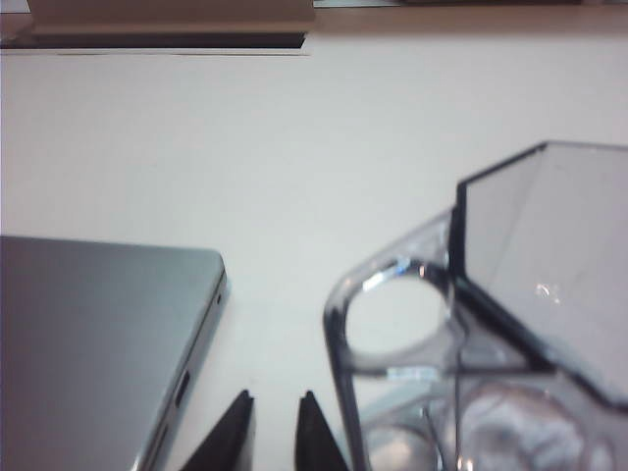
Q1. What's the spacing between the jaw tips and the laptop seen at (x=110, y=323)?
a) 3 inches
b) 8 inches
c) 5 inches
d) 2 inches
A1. c)

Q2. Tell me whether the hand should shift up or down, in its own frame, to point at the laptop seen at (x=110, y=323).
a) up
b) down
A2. b)

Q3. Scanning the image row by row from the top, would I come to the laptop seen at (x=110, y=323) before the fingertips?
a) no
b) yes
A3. b)

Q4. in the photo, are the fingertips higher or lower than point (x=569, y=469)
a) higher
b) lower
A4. a)

